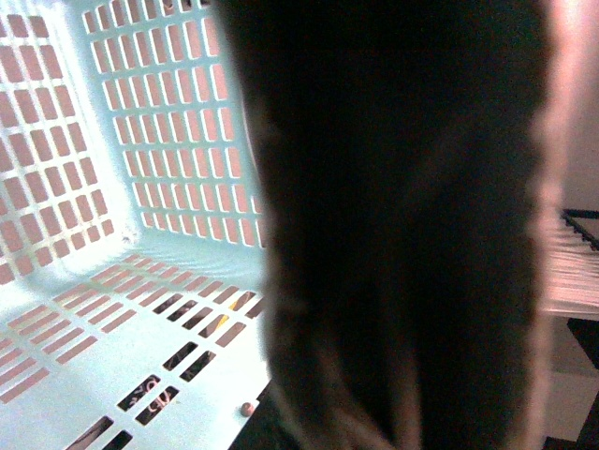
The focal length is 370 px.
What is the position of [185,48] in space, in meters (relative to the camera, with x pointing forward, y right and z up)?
(0.256, -0.078, 0.125)

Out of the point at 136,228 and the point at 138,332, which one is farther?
the point at 136,228

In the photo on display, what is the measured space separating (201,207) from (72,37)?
0.159 metres

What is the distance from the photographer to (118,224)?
1.098 ft

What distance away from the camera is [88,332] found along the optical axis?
253 mm

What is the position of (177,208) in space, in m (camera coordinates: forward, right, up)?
(0.316, -0.103, 0.018)

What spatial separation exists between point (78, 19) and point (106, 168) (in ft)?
0.369

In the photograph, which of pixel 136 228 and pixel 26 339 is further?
pixel 136 228

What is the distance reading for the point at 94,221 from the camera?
1.053 ft

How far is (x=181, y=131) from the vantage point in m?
0.283

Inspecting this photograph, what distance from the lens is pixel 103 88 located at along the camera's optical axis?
0.295 metres

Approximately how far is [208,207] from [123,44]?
0.135 metres

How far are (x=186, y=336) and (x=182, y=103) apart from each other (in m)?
0.165

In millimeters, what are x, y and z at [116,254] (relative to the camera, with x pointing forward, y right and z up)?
(328, -161, -21)

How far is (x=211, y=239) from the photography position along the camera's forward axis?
31.5 cm

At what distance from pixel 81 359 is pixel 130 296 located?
5.7 centimetres

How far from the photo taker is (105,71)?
28.8 cm

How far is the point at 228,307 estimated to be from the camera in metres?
0.260

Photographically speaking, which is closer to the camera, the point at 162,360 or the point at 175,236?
the point at 162,360

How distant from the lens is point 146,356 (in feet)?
0.757

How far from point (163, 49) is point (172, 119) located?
4.8 cm
